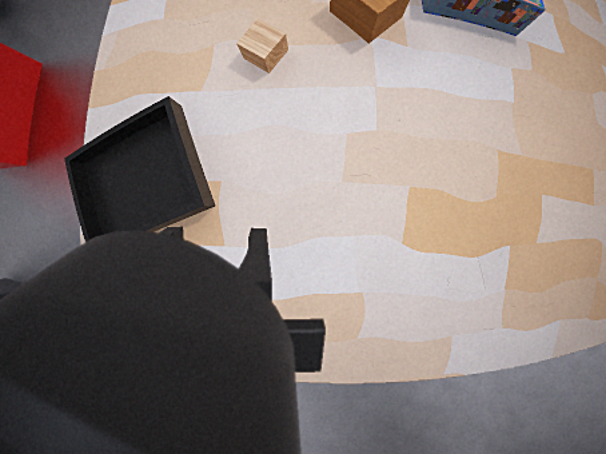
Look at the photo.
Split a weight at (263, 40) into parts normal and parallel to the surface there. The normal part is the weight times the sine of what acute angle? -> 90°
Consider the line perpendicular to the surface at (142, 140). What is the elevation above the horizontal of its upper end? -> 90°
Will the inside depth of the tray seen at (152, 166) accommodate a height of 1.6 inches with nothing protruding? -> Nope
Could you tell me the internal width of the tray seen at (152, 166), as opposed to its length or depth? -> 3.5 inches
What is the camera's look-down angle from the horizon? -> 86°
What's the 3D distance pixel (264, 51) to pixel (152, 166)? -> 5.5 inches
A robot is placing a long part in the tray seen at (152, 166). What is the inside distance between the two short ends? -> 4.5 inches
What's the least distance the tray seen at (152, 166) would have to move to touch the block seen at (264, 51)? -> 2.8 inches
